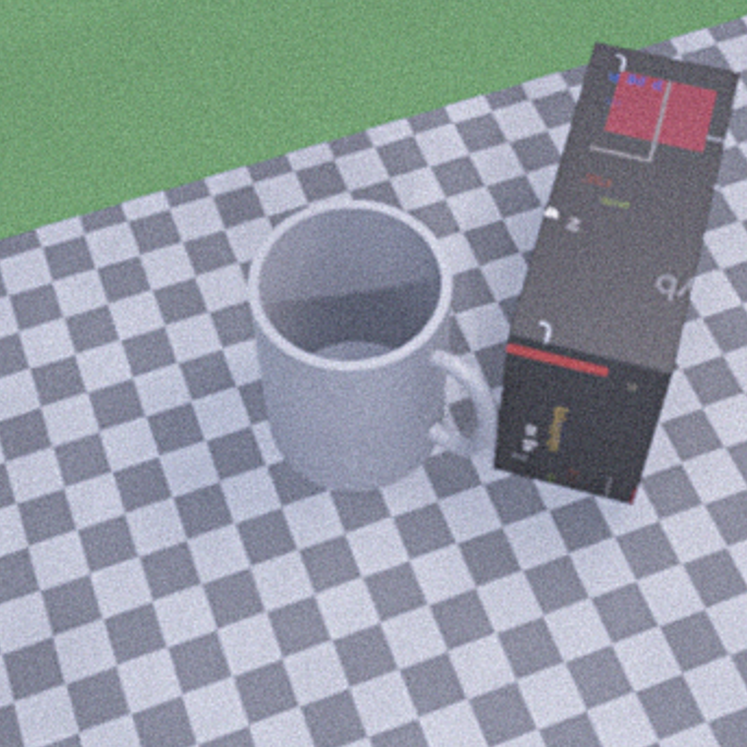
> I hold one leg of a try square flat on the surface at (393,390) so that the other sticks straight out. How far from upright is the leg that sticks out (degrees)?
roughly 90°
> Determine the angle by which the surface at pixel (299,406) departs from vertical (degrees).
roughly 0°
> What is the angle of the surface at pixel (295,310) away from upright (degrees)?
roughly 0°
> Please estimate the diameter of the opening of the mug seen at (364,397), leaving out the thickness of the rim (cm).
roughly 9 cm
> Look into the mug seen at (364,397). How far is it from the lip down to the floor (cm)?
roughly 13 cm
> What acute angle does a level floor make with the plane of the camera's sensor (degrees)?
roughly 30°
